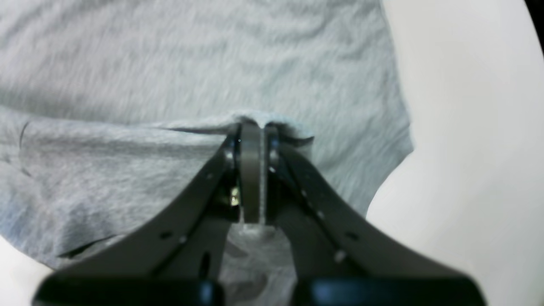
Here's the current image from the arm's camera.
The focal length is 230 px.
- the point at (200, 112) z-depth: 19.7 cm
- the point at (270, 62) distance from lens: 20.7 cm
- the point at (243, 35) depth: 21.1 cm
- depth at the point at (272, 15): 21.6 cm
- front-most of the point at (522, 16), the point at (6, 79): the point at (6, 79)
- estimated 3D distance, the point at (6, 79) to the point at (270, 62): 22.0 cm
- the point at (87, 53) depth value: 19.7 cm
